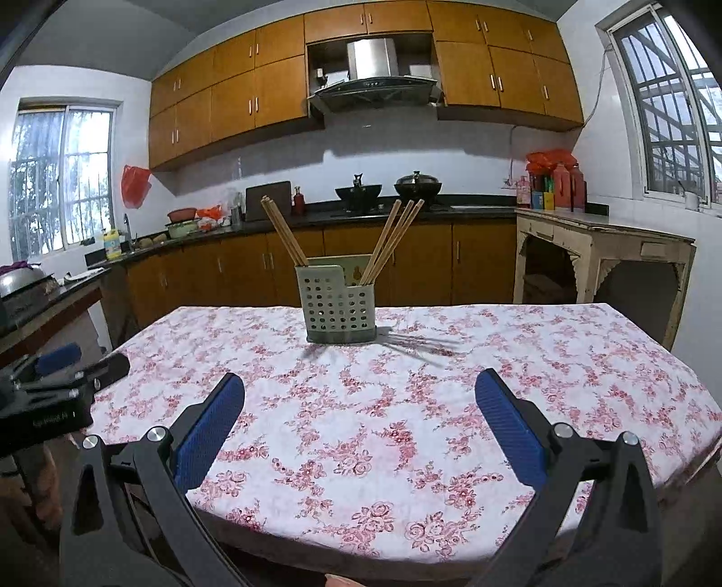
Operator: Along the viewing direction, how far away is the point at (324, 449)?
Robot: around 268 mm
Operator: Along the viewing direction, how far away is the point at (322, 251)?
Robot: around 1654 mm
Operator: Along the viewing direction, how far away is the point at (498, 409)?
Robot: around 91 mm
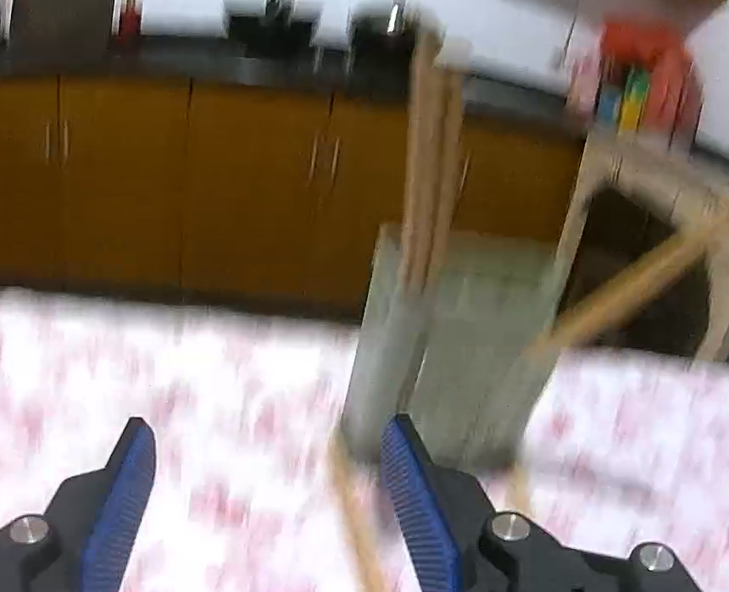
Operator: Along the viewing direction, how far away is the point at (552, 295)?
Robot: around 343 mm
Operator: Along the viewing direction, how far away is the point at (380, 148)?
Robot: around 1412 mm
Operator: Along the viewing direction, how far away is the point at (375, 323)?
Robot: around 309 mm
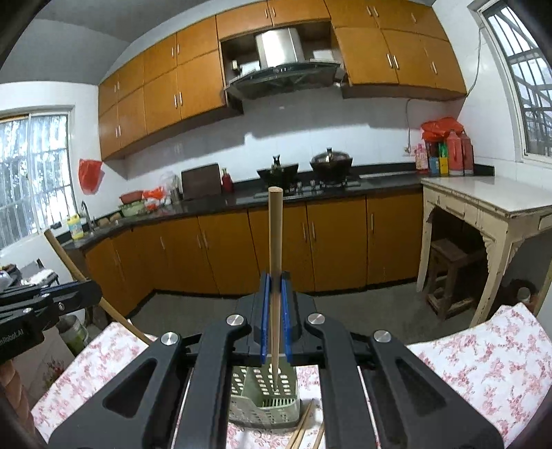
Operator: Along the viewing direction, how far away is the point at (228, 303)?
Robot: around 1596 mm
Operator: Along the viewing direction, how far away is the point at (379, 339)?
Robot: around 63 mm
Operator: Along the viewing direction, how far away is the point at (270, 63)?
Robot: around 1274 mm
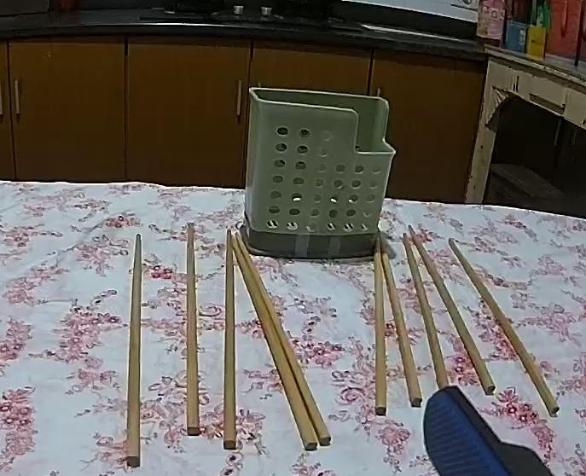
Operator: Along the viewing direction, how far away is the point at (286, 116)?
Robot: around 428 mm
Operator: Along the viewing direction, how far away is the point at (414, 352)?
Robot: around 379 mm
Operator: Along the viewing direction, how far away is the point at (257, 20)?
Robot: around 1593 mm
